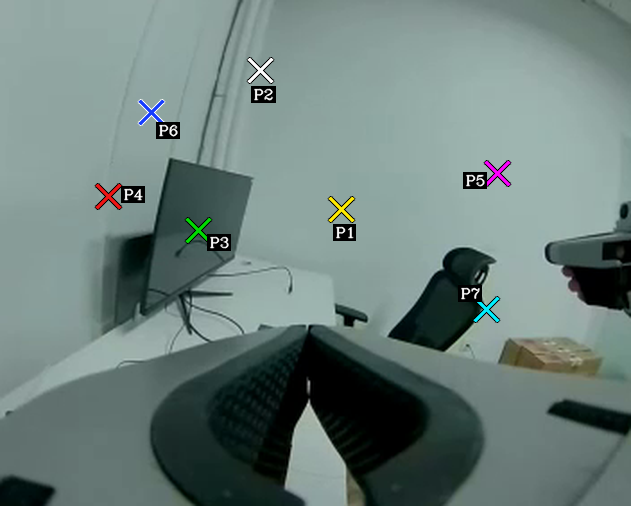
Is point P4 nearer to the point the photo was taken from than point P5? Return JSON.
{"result": true}

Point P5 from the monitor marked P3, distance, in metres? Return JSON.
{"result_m": 1.85}

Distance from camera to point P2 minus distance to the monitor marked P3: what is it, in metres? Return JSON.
{"result_m": 0.62}

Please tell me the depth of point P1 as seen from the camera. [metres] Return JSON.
{"result_m": 1.58}

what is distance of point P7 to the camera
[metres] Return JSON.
{"result_m": 1.80}

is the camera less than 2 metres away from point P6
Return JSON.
{"result": true}

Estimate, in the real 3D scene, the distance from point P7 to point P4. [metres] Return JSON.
{"result_m": 2.22}

